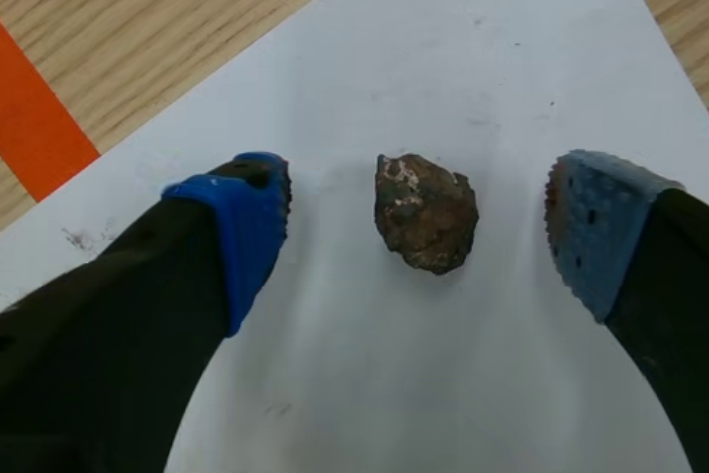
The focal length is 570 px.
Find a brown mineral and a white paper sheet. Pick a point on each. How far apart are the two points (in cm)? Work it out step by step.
Brown mineral: at (426, 203), depth: about 11.7 cm
White paper sheet: at (492, 47), depth: about 12.1 cm
Difference in the image plane: about 3.6 cm
Depth difference = 12.1 - 11.7 = 0.4 cm
Straight-line distance = sqrt(difference in the image plane^2 + depth difference^2) = sqrt(3.6^2 + 0.4^2) = 3.6 cm
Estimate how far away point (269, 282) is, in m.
0.132
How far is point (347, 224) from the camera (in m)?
0.129
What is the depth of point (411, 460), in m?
0.138
